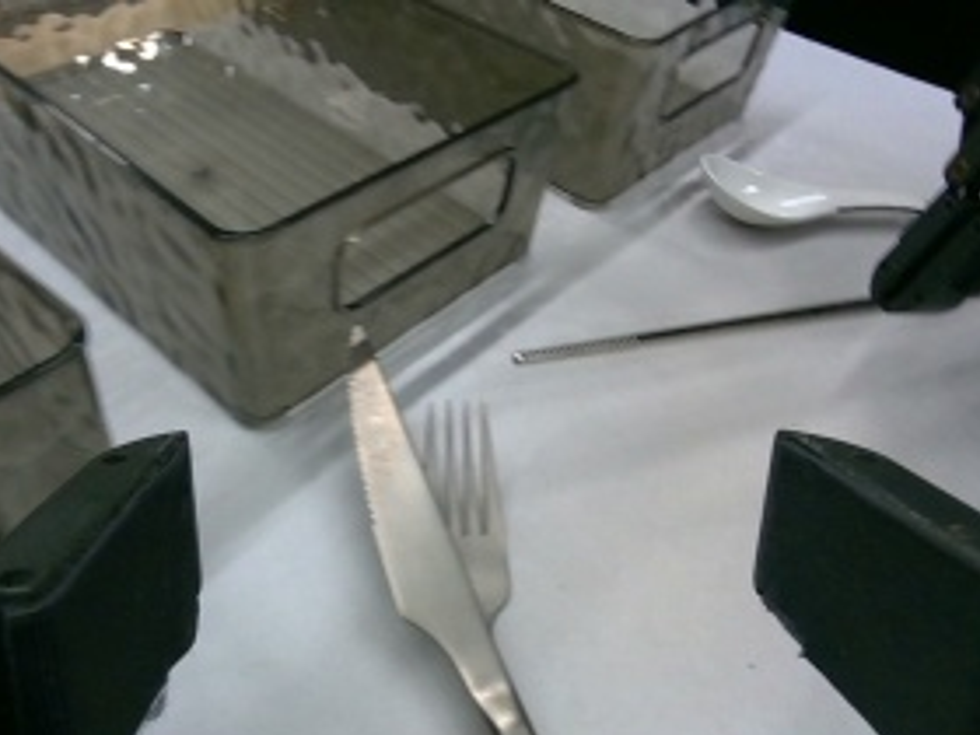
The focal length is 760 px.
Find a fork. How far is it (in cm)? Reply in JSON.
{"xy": [460, 460], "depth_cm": 24.6}
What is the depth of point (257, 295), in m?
0.20
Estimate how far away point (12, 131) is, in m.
0.25
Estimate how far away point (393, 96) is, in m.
0.33
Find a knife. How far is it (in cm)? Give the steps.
Location: (439, 607)
Edge pixels: (399, 612), (467, 583)
Size in pixels = √((467 - 399)² + (612 - 583)²) = 74 px
True size ≈ 2.0 cm
Distance from the camera = focal length × true size / size in pixels = 760 × 2.0 / 74 = 20.5 cm
